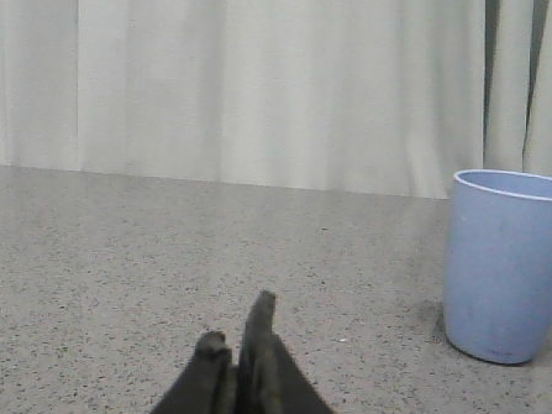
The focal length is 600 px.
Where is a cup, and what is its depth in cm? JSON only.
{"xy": [519, 225], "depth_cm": 32.9}
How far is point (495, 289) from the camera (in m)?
0.349
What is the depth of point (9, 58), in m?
0.735
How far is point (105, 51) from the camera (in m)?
0.732
